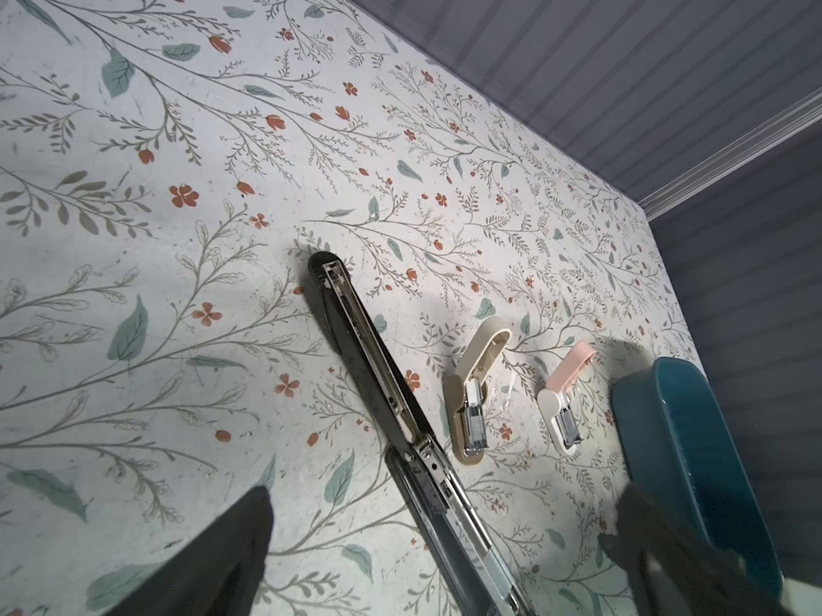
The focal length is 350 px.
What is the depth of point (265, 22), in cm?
33.2
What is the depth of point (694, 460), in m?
0.48
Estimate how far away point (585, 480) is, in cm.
35.9
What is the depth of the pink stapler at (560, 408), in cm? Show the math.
Real size: about 9.3 cm
Edge pixels: (554, 445), (570, 350)
Size in pixels = sqrt((570 - 554)^2 + (445 - 350)^2) = 96 px
Depth = focal length * real size / size in pixels = 350 * 9.3 / 96 = 33.9 cm
